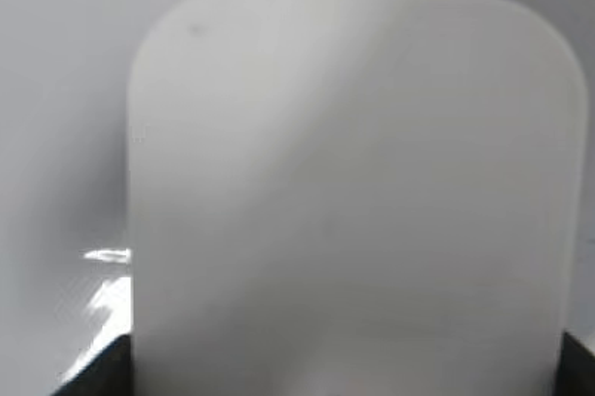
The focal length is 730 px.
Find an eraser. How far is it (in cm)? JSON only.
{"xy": [353, 241], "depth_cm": 10.1}
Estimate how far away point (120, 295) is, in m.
0.149
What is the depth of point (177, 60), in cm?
9.6
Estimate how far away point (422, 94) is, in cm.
9.7
